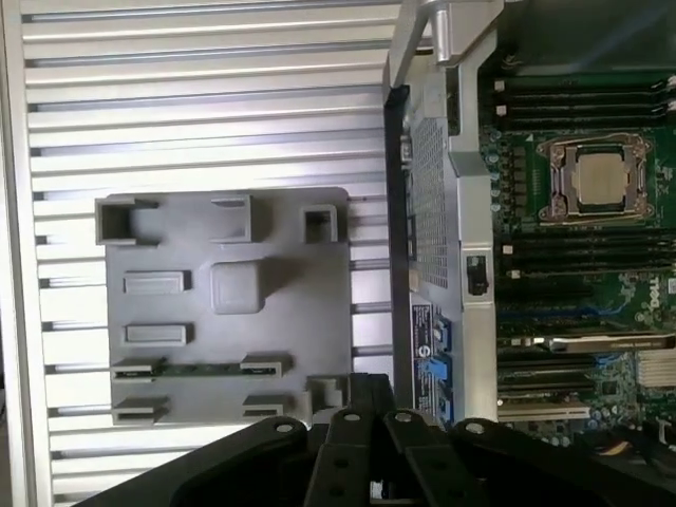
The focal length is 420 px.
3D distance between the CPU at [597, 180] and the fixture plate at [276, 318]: 302 mm
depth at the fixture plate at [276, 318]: 371 mm
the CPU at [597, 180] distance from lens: 351 mm
